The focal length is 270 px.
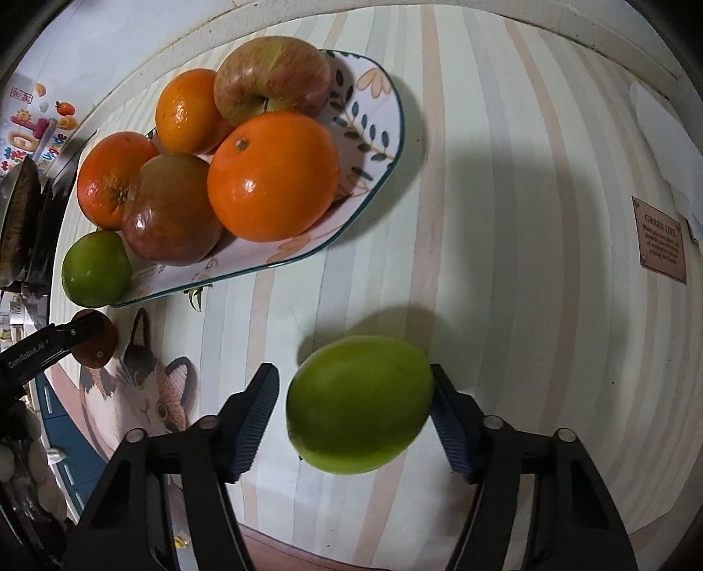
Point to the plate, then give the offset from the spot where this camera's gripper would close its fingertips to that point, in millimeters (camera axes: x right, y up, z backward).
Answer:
(387, 114), offset (17, 126, 20)

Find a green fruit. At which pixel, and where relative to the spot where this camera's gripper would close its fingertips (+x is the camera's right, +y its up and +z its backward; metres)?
[358, 402], offset (0.002, 0.002, 0.044)

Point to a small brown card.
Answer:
(661,239)

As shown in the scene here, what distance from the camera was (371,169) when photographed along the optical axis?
0.367 feet

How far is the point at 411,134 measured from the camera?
13.1cm

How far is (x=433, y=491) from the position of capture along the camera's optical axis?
0.11 m

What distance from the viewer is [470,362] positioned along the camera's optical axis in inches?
4.58

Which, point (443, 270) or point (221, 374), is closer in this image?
point (443, 270)

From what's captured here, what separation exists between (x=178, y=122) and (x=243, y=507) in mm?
257

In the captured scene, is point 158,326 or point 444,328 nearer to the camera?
point 444,328

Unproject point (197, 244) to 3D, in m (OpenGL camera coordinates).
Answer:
(-0.075, 0.026, -0.118)

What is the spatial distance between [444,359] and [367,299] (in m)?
0.05

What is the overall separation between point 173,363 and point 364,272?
147mm

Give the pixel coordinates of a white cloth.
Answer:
(650, 101)

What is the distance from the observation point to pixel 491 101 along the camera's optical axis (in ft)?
0.39

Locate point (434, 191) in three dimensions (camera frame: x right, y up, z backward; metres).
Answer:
(0.043, 0.054, -0.126)

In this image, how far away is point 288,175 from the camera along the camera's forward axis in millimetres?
92

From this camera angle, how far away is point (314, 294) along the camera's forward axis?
0.450 ft

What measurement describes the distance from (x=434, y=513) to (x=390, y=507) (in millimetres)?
26

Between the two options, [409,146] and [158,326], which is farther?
[158,326]

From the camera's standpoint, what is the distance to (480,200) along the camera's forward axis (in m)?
0.12
